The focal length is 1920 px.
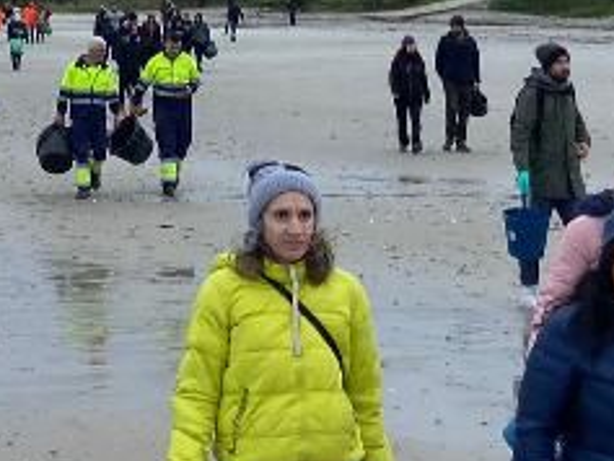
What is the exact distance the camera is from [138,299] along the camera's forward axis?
12.1 metres

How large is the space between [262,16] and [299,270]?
7265 cm

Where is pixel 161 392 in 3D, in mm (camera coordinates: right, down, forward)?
(-711, 793, 9426)

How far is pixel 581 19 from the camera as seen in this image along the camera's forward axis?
6424 centimetres

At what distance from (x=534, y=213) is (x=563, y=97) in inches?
43.4

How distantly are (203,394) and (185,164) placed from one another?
52.9 feet

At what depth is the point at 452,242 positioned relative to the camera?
14673mm

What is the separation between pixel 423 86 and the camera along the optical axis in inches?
855

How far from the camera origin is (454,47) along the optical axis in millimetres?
21059

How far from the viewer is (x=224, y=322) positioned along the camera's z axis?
188 inches

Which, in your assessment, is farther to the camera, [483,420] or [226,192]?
[226,192]

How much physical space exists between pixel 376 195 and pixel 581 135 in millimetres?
5584

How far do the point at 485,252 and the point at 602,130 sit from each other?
10.7 m

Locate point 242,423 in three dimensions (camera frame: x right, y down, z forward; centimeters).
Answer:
(-16, 48, 477)

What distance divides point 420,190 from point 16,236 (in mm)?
4642

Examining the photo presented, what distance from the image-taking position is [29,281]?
1282 centimetres

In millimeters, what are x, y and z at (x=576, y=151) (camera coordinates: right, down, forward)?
(1695, -499, 12191)

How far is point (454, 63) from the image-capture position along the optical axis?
21124 millimetres

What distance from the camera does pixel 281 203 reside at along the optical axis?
4.70 metres

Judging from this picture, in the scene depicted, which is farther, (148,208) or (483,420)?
(148,208)
